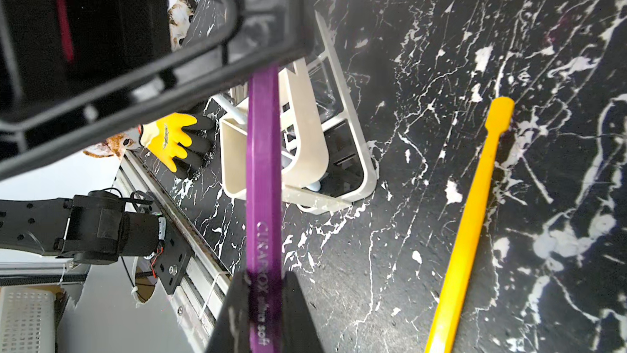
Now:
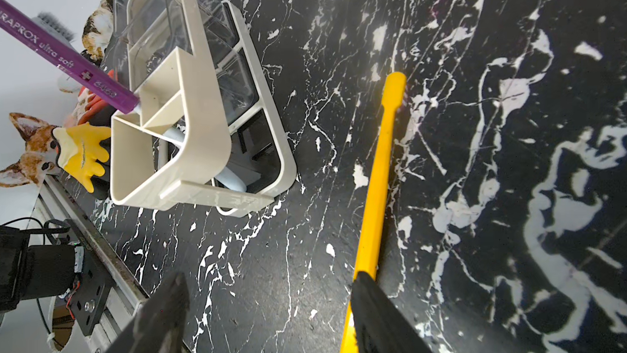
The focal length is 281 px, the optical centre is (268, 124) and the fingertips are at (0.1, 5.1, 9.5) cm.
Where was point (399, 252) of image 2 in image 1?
[493, 270]
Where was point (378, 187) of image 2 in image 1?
[477, 209]
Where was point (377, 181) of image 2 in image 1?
[476, 203]
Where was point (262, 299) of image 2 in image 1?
[343, 290]
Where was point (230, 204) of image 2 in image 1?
[311, 203]
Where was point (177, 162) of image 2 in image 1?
[287, 172]
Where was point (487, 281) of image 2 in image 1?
[592, 311]
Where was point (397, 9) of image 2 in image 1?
[506, 31]
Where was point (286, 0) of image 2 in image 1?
[377, 10]
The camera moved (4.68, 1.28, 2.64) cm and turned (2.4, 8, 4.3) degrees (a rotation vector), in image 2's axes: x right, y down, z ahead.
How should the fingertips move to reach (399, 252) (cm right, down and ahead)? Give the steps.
Match in image 1: (493, 270)
Lens distortion: small
Without the rotation = (493, 270) rotated by (-2.4, -8, -4.3) degrees = (448, 256)
Disparity in x = 448 - 399 = 49 px
Pixels from centre = 448 - 268 = 180 px
Depth = (focal length * move right - pixels from centre * move ahead) / disparity = (281 * 4.68 - 180 * 2.64) / 49 = (1315.08 - 475.2) / 49 = 839.88 / 49 = 17.1 cm
Right of the camera ~ 8.1 cm
Down from the camera ~ 7.3 cm
From the fingertips = (right, down, depth) - fingertips = (8.1, 7.3, 17.1) - (0.1, 5.1, 9.5) = (8.0, 2.2, 7.6) cm
Would closing now pinch that exact spot? no
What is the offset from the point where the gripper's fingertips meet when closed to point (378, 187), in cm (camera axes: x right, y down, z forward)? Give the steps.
Match in image 1: (477, 209)
Lens distortion: small
Without the rotation = (477, 209) rotated by (-2.4, -8, -4.3) degrees = (429, 201)
Disparity in x = 429 - 378 = 51 px
Pixels from centre = 429 - 268 = 161 px
Depth = (focal length * move right - pixels from centre * move ahead) / disparity = (281 * 4.68 - 161 * 2.64) / 51 = (1315.08 - 425.04) / 51 = 890.04 / 51 = 17.5 cm
Right of the camera ~ 6.9 cm
Down from the camera ~ 3.6 cm
From the fingertips = (right, down, depth) - fingertips = (6.9, 3.6, 17.5) - (0.1, 5.1, 9.5) = (6.8, -1.5, 8.0) cm
Would closing now pinch that exact spot? no
